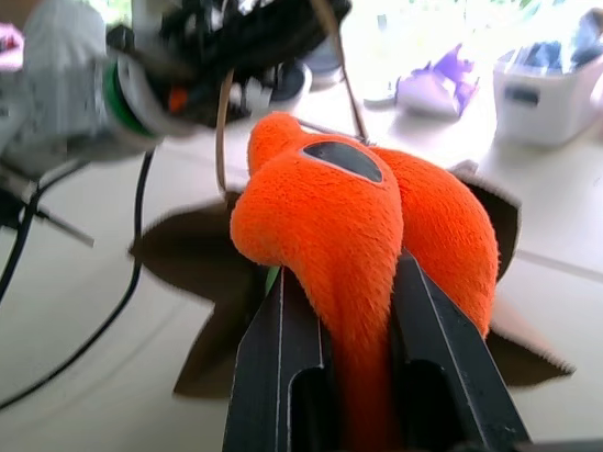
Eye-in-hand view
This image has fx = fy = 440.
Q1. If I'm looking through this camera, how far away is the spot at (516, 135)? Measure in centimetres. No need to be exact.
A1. ~47 cm

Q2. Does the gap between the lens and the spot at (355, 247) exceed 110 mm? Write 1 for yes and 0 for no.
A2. 0

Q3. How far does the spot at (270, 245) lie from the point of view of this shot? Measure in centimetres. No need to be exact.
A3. ~8 cm

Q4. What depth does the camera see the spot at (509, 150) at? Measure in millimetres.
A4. ~474 mm

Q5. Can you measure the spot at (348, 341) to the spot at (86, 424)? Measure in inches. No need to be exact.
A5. ~12 in

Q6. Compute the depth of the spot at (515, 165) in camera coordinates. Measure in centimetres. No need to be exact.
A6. ~45 cm

